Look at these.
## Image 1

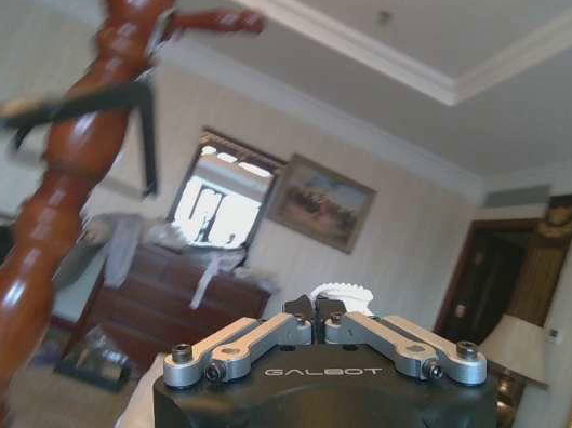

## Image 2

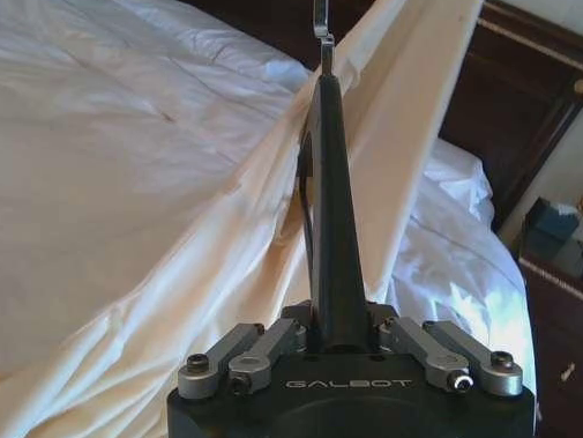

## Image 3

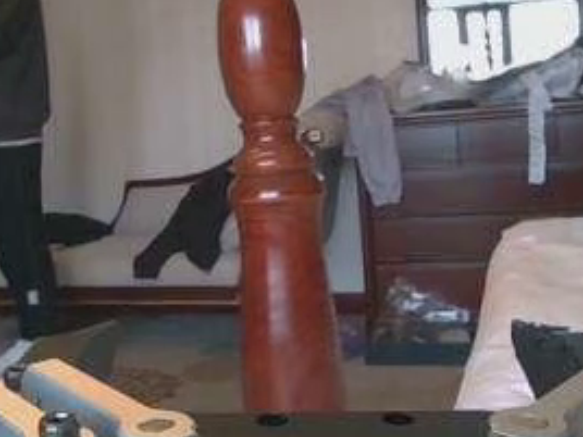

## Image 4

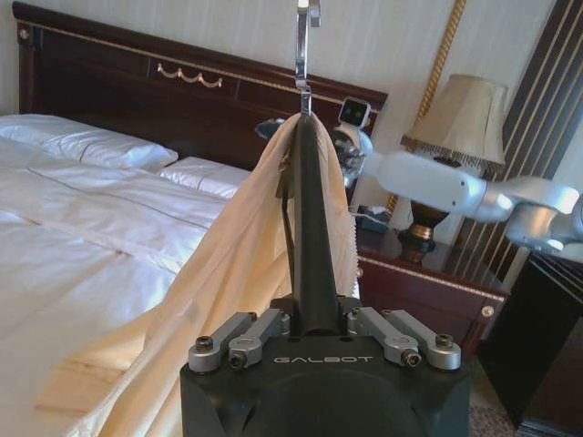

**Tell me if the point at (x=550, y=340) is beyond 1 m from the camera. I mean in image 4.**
Yes.

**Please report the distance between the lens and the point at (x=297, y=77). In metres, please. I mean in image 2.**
~1.86 m.

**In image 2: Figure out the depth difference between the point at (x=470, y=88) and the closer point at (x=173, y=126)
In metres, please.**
~0.71 m.

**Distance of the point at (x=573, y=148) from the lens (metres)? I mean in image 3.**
~3.16 m.

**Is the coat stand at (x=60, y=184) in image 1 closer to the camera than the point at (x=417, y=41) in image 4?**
Yes.

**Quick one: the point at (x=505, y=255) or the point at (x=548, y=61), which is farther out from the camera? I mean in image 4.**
The point at (x=505, y=255).

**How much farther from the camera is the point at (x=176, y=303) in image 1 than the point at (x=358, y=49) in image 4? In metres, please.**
1.28 m.

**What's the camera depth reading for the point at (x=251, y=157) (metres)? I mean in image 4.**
~1.90 m.

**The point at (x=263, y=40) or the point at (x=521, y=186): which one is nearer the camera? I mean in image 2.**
The point at (x=521, y=186).

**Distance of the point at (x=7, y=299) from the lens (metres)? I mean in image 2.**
~0.48 m.

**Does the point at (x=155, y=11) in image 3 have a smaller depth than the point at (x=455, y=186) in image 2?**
No.

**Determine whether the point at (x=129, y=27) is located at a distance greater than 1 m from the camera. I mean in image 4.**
Yes.

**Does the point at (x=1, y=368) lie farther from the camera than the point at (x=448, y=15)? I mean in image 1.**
No.

